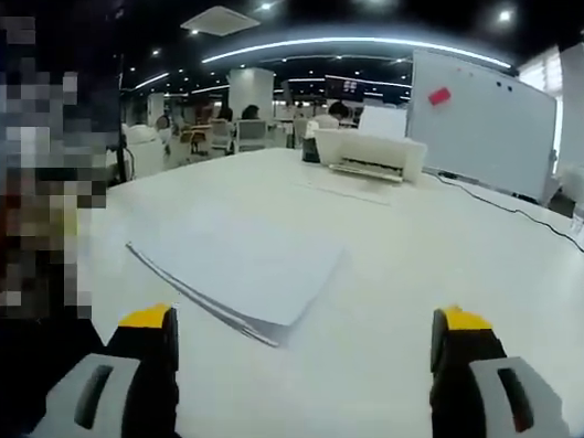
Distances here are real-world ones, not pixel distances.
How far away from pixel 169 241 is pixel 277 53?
5.425 m

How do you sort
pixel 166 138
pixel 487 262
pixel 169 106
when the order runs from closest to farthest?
pixel 487 262, pixel 166 138, pixel 169 106

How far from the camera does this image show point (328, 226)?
1.358ft

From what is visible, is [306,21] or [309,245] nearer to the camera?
[309,245]

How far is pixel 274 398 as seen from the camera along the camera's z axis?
13.7 centimetres

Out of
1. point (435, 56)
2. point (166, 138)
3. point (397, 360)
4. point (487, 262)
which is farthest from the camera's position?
point (166, 138)

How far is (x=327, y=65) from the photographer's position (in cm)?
459.8

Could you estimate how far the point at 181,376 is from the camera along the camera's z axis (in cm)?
14.3

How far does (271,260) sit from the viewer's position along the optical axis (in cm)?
31.1

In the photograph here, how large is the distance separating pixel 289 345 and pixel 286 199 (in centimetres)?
38.3

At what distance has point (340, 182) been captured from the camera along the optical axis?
687 mm

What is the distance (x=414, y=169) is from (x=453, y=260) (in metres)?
0.521

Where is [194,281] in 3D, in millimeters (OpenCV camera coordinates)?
(-117, 76, 256)

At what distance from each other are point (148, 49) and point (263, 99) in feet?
10.401

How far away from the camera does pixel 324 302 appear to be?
9.50 inches

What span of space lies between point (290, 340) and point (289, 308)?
0.136 feet

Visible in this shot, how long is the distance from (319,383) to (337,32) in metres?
4.380

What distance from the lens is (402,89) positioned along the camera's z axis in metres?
4.231

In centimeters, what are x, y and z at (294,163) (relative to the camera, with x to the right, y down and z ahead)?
(0.8, -21.9, 90.7)

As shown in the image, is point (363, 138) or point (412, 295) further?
point (363, 138)

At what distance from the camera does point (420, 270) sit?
0.951 ft

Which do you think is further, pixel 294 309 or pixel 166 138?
pixel 166 138

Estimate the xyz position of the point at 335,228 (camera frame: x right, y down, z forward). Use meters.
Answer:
(0.076, 0.018, 0.404)
